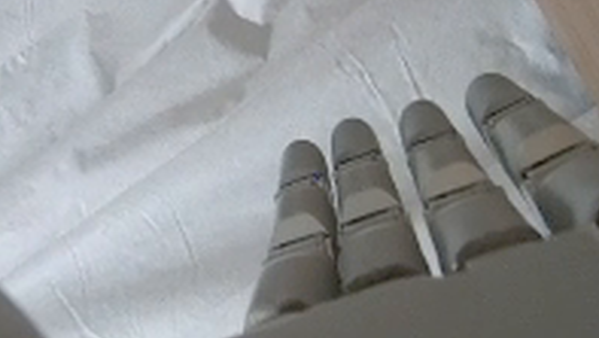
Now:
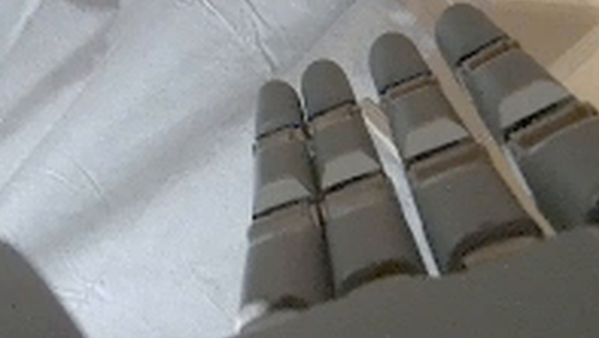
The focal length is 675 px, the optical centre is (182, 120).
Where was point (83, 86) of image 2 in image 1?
[205, 132]
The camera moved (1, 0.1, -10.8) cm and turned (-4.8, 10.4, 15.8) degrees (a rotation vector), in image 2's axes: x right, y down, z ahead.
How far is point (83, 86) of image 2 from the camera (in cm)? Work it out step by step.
Same point in image 1: (205, 132)
Lens distortion: small
With the camera's turn undone = (205, 132) rotated by (4.8, -10.4, -15.8) degrees = (78, 86)
Disparity in x = 78 - 83 = -5 px, too small to triangulate
Depth by eye: about 76.9 cm
